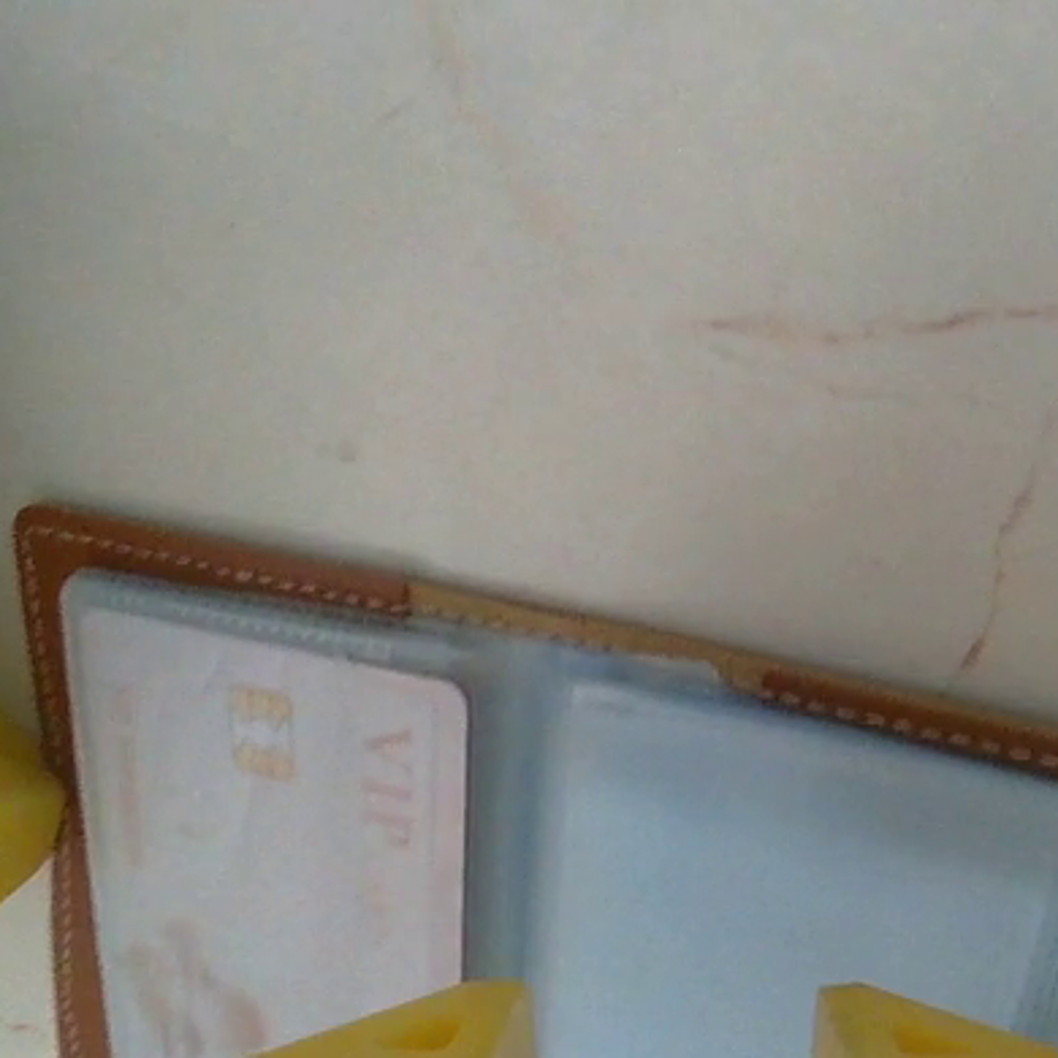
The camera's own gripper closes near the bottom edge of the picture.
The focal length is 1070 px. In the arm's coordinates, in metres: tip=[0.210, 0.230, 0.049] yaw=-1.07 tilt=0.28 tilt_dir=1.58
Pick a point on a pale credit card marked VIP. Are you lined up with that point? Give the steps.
Pale credit card marked VIP: at (261, 828)
Going straight down, the gripper lands at: (738, 868)
Offset right in the picture ~ -0.061 m
Offset up in the picture ~ -0.003 m
Picture right, in the arm's axes = (cos(yaw), sin(yaw)) = (cos(-1.07), sin(-1.07)) = (0.480, -0.877)
Picture up, in the arm's axes = (-sin(yaw), cos(yaw)) = (0.877, 0.480)
Move = offset right * picture right + offset up * picture up = -0.061 * (0.480, -0.877) + (-0.003) * (0.877, 0.480) = (-0.032, 0.052) m
Target = tip + move = (0.210, 0.230) + (-0.032, 0.052) = (0.178, 0.282) m
Distance to move = sqrt((-0.032)**2 + 0.052**2) = 0.061 m
Lined up (within 0.02 m)? 0.061 >= 0.02, so no
